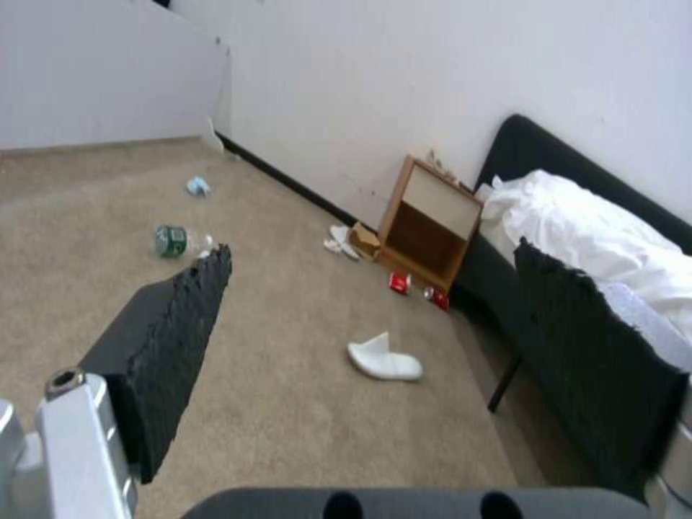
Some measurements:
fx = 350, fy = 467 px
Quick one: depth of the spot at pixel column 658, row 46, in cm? 178.0
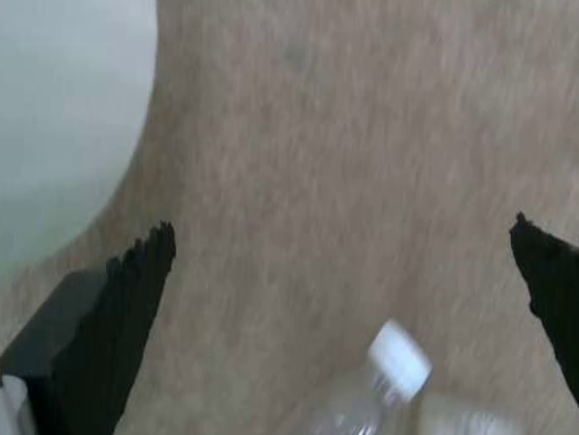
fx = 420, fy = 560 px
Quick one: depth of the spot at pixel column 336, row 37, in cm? 29.9
